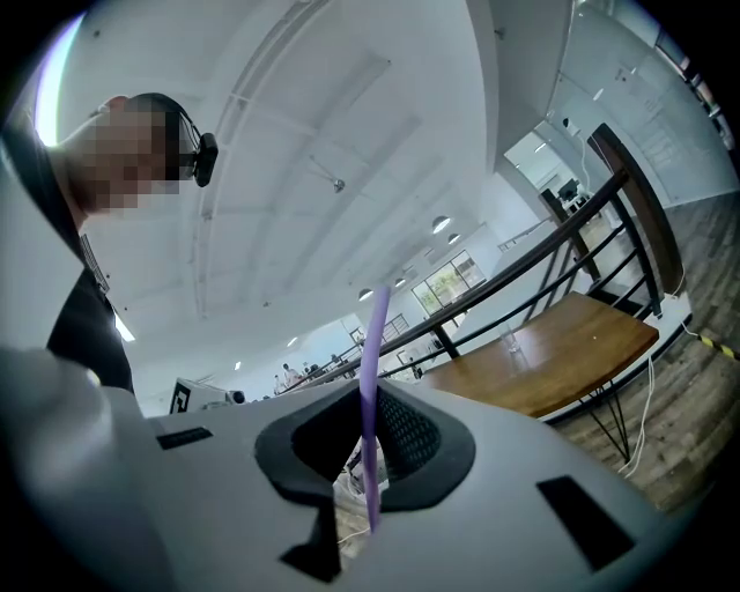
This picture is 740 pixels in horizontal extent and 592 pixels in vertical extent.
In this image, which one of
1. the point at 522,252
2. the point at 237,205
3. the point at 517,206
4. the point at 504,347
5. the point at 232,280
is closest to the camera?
the point at 504,347

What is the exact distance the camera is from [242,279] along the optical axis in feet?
12.03

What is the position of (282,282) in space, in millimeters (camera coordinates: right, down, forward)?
(-2556, -391, 4957)

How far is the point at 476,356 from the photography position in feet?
2.90

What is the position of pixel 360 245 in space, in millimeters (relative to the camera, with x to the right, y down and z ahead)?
(-243, -1636, 5583)

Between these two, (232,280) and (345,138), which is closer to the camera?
(345,138)

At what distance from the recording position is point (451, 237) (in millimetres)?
6665

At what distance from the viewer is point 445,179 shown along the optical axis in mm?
4531

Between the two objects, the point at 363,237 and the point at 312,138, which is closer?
the point at 312,138

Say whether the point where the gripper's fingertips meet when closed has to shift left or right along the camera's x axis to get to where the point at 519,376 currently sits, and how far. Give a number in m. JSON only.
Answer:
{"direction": "right", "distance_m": 0.573}

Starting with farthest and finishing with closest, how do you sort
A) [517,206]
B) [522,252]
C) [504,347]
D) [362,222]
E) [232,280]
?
[362,222] → [232,280] → [517,206] → [522,252] → [504,347]

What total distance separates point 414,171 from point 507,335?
456.9 centimetres

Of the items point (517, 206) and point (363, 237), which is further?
point (363, 237)

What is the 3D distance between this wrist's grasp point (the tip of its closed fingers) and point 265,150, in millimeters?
2892

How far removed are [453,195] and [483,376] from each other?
21.002ft

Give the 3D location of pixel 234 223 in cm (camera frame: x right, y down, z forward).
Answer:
(-223.8, -120.9, 239.3)

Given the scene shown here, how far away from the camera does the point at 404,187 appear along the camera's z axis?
163.96 inches

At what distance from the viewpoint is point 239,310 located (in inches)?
173.72

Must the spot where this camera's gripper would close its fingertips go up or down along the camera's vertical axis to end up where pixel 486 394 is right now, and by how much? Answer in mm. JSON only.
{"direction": "down", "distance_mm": 331}

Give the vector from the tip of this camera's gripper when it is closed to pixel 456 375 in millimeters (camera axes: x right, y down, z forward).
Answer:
(494, 385, 748)

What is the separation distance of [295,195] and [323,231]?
4.557 ft

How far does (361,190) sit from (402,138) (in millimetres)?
1393

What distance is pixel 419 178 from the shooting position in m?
4.07

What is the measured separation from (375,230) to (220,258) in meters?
4.20

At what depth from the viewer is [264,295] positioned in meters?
4.85

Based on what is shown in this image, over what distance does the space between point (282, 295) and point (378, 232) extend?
3783 mm

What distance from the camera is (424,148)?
3178 mm
